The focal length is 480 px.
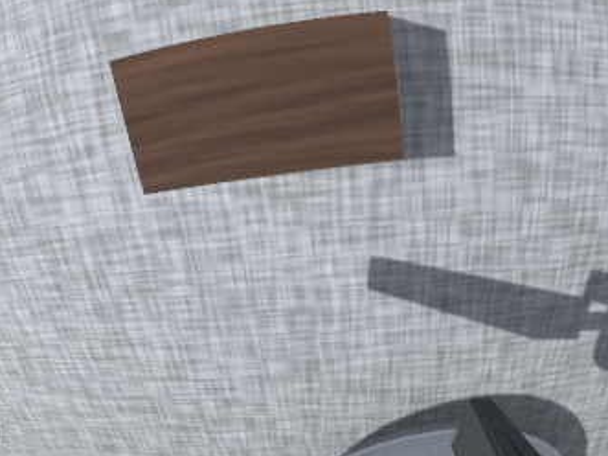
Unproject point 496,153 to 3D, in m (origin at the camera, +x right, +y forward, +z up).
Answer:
(0.079, 0.187, 0.031)

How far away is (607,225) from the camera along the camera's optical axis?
0.649ft

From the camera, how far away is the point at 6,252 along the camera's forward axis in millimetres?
211

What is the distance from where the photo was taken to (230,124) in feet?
0.50

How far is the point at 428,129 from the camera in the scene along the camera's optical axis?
0.18 m

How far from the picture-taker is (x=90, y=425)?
0.855 feet

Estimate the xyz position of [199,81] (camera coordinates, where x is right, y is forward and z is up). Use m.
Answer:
(-0.032, 0.147, 0.047)

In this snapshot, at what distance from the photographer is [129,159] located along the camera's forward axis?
0.627ft

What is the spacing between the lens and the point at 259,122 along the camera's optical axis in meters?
0.15

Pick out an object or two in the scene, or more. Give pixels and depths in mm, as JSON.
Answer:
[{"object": "block", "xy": [261, 102], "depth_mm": 150}]

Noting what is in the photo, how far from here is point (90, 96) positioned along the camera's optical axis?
0.18 meters
